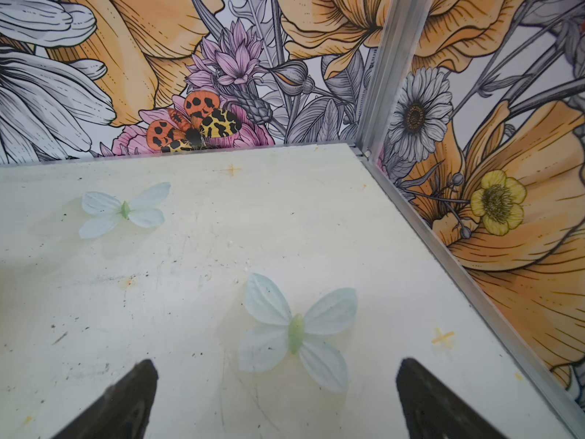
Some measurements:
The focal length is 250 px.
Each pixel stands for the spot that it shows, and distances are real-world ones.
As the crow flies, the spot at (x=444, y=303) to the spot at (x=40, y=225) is 43.0 cm.
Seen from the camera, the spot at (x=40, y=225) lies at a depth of 25.6 cm.
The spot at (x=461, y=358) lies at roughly 20.3 cm from the camera.
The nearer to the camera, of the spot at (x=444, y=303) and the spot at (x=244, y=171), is the spot at (x=444, y=303).
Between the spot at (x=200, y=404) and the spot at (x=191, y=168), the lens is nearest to the spot at (x=200, y=404).
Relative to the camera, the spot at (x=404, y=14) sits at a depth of 36.6 cm.
